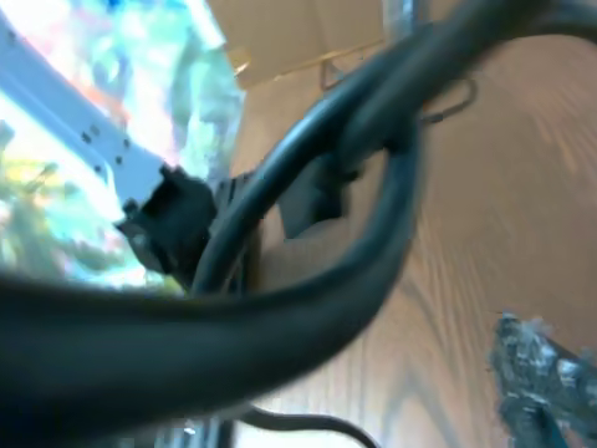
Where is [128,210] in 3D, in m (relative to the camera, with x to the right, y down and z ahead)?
(-0.147, -0.011, 0.358)

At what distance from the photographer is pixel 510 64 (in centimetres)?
61.3

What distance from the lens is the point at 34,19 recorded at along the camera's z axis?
2.742 ft

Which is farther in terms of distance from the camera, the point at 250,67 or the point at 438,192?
the point at 250,67

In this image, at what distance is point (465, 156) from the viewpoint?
0.51 m

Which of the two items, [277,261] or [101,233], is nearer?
[277,261]

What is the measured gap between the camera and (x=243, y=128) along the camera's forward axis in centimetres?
78.8

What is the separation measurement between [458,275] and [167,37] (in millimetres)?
777

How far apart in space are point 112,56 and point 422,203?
0.76 m

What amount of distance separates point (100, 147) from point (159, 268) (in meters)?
0.12

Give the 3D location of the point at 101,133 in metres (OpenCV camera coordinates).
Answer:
(-0.168, -0.077, 0.352)

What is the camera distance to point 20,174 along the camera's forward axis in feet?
3.78

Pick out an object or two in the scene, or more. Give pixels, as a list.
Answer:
- blurred black cable (343, 296)

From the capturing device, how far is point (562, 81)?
0.54 meters

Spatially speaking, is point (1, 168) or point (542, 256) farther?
point (1, 168)

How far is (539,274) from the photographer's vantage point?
36.5cm

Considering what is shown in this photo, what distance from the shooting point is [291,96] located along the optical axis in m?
0.81

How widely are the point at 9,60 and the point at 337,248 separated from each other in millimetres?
351
